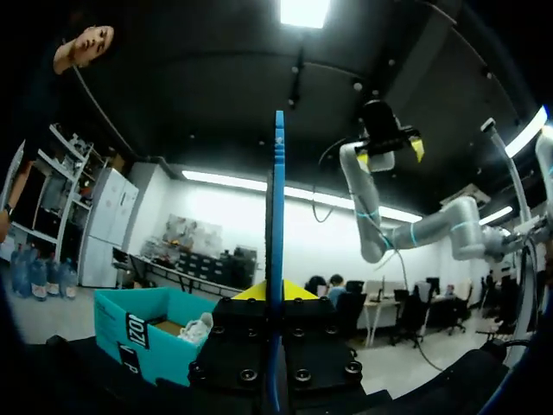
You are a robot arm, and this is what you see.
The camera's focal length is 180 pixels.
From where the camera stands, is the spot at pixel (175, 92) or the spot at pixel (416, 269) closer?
the spot at pixel (175, 92)
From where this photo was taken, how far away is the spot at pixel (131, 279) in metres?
approx. 2.33 m
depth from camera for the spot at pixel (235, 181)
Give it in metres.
approx. 3.14 m
